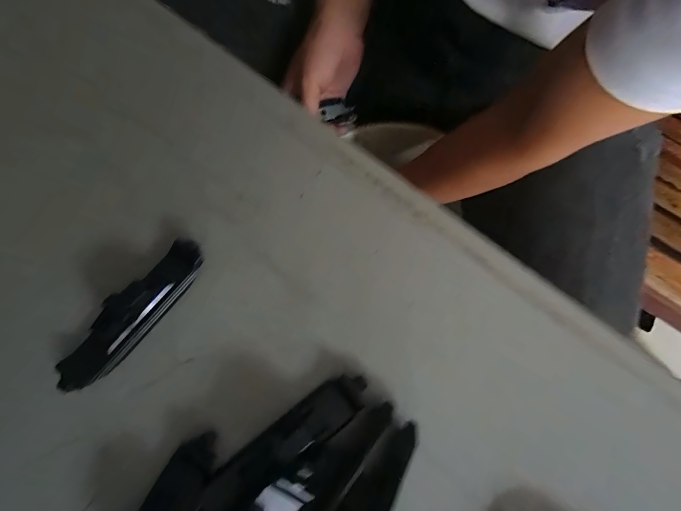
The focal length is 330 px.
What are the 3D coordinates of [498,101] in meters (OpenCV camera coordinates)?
(0.132, -0.128, 0.276)

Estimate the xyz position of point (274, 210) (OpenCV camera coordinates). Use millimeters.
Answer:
(-35, -23, 173)

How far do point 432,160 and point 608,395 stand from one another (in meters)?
0.242

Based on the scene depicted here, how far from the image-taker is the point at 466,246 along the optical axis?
0.548 ft

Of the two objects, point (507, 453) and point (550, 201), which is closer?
point (507, 453)

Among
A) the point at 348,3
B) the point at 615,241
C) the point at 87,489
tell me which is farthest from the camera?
the point at 348,3

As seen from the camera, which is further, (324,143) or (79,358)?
(324,143)

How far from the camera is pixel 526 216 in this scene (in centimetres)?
31.3

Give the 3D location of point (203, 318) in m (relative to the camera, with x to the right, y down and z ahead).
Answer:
(-0.064, 0.030, 0.156)

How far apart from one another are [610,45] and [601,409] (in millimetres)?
170

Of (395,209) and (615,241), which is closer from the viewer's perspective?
(395,209)

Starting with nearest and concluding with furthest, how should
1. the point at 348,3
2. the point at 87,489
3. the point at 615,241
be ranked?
the point at 87,489
the point at 615,241
the point at 348,3

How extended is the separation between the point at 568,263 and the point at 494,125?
5.09 inches

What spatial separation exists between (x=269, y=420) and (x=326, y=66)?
0.304 m

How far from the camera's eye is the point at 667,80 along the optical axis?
0.511 ft

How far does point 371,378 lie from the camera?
0.147m

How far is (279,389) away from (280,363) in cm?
1.1

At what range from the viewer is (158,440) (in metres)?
0.143

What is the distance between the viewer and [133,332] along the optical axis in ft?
0.493

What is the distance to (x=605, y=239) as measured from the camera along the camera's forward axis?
10.74 inches

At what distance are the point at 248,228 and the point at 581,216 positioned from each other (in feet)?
0.917

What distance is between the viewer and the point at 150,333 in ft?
0.505

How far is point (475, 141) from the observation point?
11.12 inches
